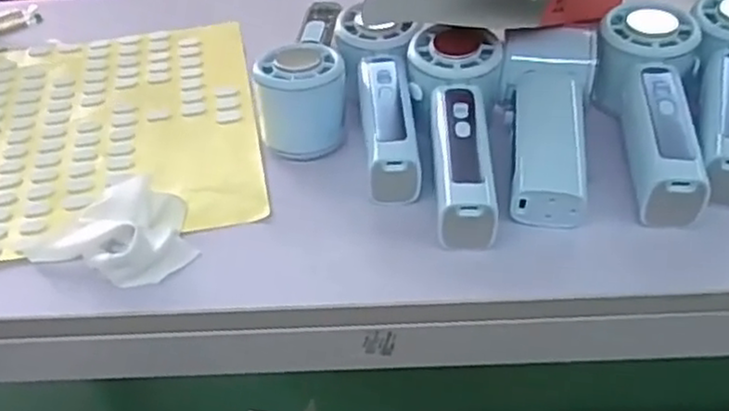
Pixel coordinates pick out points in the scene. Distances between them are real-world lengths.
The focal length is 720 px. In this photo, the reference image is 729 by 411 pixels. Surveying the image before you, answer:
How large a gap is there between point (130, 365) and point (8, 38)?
0.32 metres

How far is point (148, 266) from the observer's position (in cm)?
39.9

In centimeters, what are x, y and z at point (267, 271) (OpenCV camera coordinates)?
(-5.7, 3.8, 41.9)

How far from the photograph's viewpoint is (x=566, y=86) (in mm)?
462

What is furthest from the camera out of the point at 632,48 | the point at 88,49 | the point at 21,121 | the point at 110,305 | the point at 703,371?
the point at 703,371

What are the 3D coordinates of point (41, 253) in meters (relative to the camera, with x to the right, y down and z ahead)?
(-0.189, 0.028, 0.410)

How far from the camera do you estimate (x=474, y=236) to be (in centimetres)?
39.4

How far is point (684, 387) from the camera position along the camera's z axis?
97.5cm

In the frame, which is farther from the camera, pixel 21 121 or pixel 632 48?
pixel 21 121

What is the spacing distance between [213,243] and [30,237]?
11.5 cm

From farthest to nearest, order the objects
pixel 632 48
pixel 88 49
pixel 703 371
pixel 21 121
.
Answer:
pixel 703 371 > pixel 88 49 > pixel 21 121 > pixel 632 48

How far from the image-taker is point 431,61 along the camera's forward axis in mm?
454

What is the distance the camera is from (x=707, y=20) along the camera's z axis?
47.3 cm

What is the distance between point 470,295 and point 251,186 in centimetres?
15.0

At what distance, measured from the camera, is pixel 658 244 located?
1.377 ft

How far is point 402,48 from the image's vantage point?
0.47 meters

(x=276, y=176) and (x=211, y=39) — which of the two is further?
(x=211, y=39)

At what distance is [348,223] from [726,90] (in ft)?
0.77

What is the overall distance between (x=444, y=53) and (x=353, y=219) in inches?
4.69

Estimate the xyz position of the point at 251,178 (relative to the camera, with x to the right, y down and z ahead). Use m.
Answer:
(-0.073, -0.017, 0.459)

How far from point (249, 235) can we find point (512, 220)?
15.2cm

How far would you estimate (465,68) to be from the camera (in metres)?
0.45

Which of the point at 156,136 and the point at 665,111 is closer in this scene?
the point at 665,111
